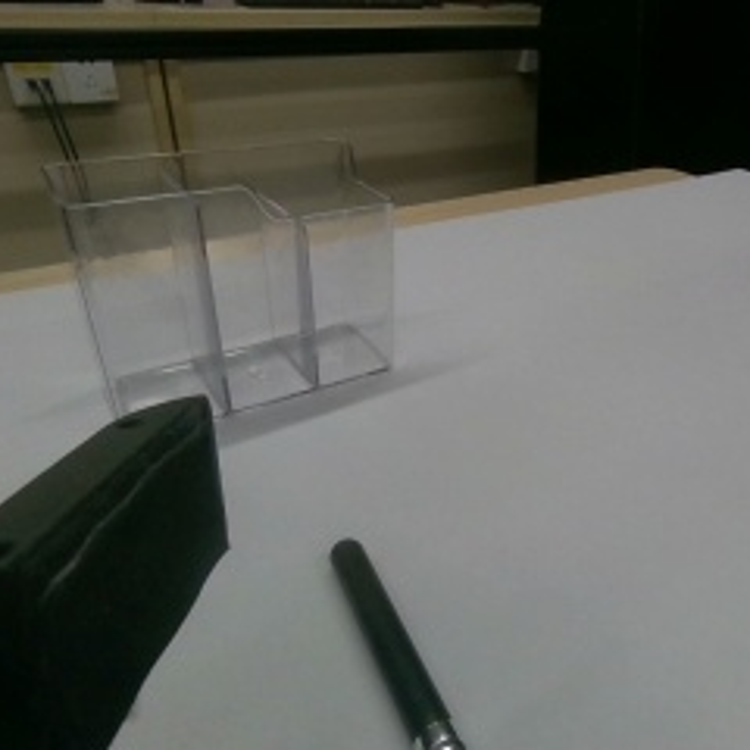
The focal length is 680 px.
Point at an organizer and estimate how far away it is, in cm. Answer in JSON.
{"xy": [229, 242], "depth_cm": 26.1}
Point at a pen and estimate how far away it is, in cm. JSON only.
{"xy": [426, 717], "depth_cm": 17.5}
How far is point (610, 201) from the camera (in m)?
0.60
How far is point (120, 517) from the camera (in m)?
0.07
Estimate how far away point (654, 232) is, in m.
0.54
